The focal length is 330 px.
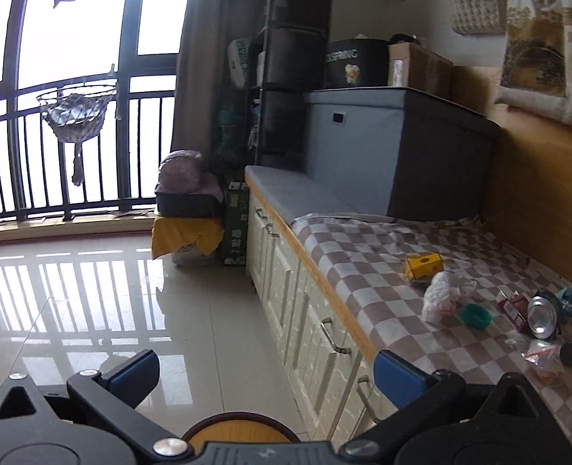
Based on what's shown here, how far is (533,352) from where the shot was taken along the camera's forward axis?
33.4cm

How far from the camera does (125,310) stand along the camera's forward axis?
1.231 m

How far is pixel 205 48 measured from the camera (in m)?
1.630

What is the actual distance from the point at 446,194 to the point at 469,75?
1.559ft

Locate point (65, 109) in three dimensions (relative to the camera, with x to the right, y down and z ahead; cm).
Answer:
(-100.8, -61.8, 118.7)

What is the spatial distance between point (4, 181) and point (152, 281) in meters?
1.500

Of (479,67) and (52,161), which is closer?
(479,67)

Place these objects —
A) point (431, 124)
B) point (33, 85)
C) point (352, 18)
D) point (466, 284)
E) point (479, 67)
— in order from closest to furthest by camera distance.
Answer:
point (466, 284) < point (431, 124) < point (479, 67) < point (352, 18) < point (33, 85)

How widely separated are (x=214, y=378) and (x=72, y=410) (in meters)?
0.990

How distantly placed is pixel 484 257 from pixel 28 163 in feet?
8.178

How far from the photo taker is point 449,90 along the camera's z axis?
97.1 centimetres

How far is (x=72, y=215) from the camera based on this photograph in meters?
1.888

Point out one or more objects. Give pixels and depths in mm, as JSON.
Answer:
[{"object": "yellow bin", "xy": [241, 430], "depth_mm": 559}, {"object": "yellow-draped stand", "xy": [187, 232], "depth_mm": 1484}, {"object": "box", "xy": [424, 264], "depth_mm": 494}, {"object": "balcony railing", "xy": [50, 164], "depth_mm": 1726}]

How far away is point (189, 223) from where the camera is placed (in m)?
1.495

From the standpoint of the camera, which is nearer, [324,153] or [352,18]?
[324,153]

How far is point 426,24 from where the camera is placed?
41.47 inches

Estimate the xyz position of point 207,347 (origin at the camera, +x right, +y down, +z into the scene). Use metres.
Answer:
(-0.283, 0.410, 1.091)

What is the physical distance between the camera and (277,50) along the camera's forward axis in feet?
4.154
